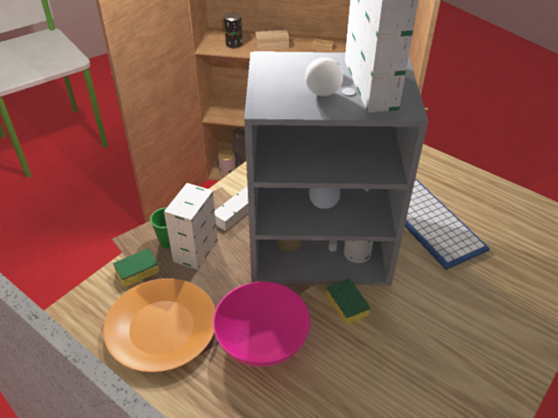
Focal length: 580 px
pixel (304, 255) camera depth: 1.3 metres
lens-to-sponge near (348, 300) distance: 1.2 metres
range the sponge near (348, 300) to pixel (236, 165): 1.6 metres
camera range to the keyboard near (440, 230): 1.4 metres
Euclidean distance the ball near (324, 197) to pixel (407, 230): 0.3 metres
